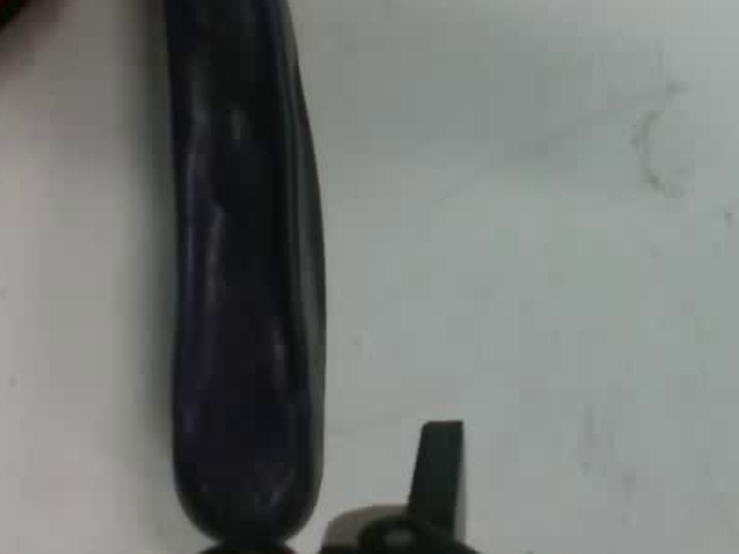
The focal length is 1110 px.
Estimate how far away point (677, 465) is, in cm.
31.9
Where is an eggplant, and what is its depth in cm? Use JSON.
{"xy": [252, 301], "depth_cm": 27.1}
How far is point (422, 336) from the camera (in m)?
0.312
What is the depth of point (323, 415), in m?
0.290
